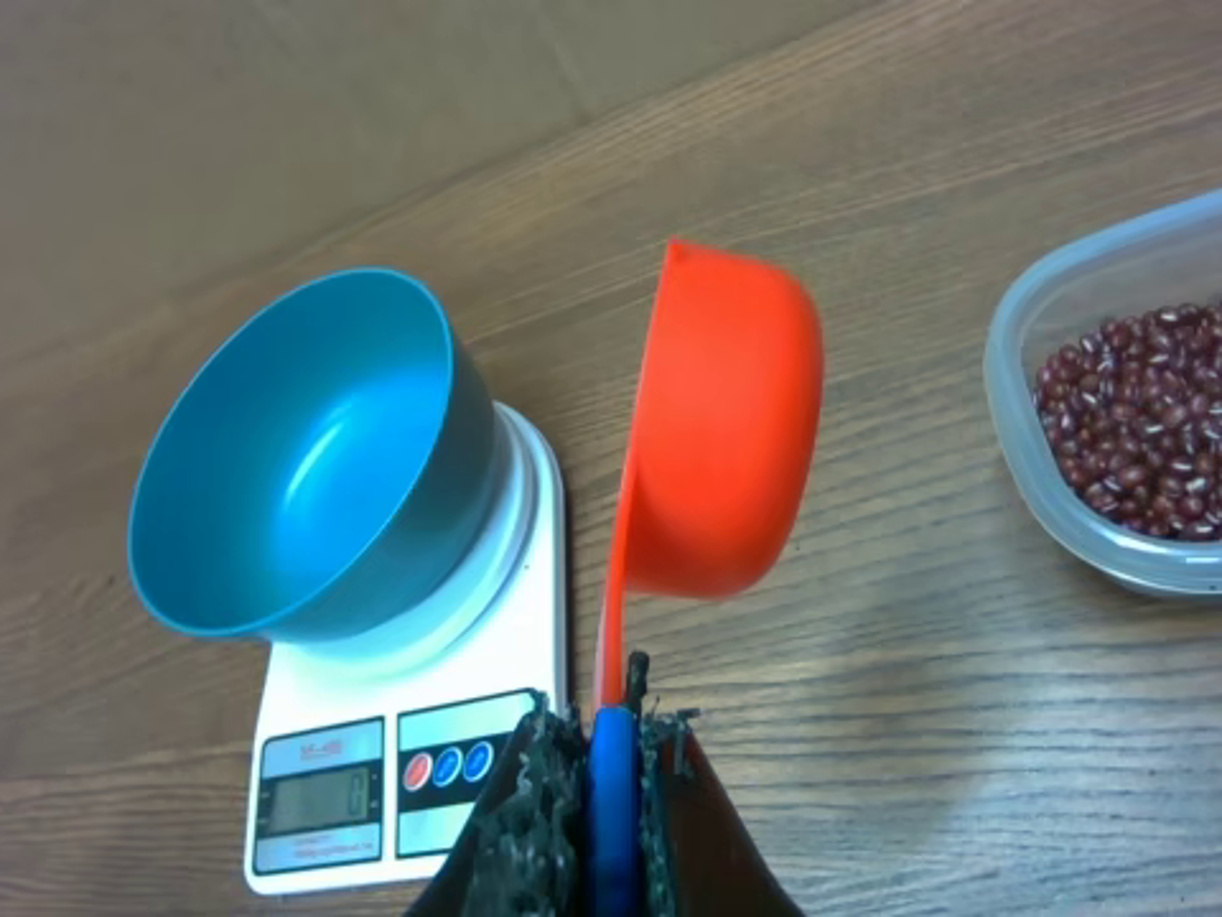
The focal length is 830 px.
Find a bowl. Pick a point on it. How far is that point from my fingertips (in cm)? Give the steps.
Where the fingertips would meet: pixel (627, 758), depth ≈ 9.5 cm
Bowl: pixel (316, 480), depth ≈ 40.6 cm
Ahead = object depth - fingertip depth = 40.6 - 9.5 = 31.1 cm
Right of the fingertips ≈ -15.4 cm
Down from the fingertips ≈ -2.2 cm
Straight-line distance = √(ahead² + right² + down²) = √(31.1² + (-15.4)² + (-2.2)²) = 34.8 cm
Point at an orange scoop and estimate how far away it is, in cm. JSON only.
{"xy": [729, 390], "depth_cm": 12.4}
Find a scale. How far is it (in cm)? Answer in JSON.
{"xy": [395, 701], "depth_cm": 34.6}
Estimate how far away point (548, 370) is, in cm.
43.8
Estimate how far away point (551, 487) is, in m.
0.369
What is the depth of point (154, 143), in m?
0.549
